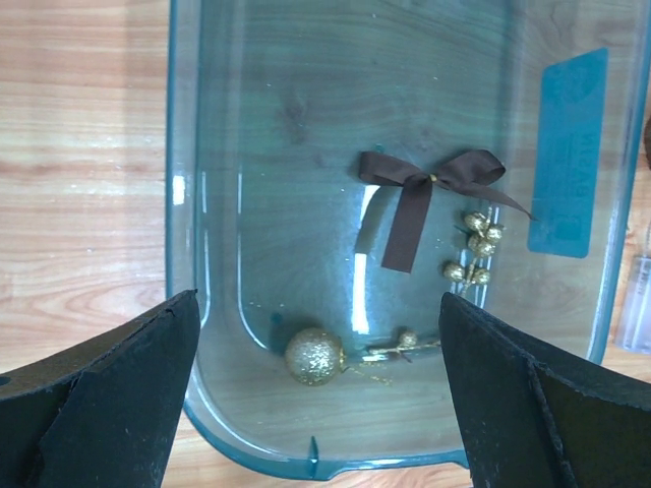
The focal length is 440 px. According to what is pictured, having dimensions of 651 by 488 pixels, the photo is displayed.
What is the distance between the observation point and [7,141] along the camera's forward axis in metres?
0.254

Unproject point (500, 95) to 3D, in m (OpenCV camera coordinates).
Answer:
(0.126, -0.107, 0.317)

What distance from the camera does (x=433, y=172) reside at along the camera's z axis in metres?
0.301

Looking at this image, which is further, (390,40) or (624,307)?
(624,307)

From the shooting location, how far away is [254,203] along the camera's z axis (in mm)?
289

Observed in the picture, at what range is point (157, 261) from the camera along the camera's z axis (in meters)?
0.280

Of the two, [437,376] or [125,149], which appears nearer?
[125,149]

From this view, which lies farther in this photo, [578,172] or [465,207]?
[465,207]

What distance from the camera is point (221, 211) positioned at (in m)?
0.285

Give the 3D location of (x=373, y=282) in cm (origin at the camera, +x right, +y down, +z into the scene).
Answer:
(3.4, 2.7, 31.3)

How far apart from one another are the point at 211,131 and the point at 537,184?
0.220 m

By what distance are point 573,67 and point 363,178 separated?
0.147 metres

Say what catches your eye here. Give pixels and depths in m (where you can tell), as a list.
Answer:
- brown bow (422, 183): 0.287 m
- tray (178, 203)
- clear battery pack (645, 306)
- glittery gold ball (314, 355): 0.277 m

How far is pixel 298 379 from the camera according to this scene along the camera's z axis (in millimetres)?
281

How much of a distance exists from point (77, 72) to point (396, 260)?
0.221m

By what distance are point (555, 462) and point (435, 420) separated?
284mm

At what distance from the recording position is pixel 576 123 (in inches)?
10.68

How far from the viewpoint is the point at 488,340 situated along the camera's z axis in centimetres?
10.5
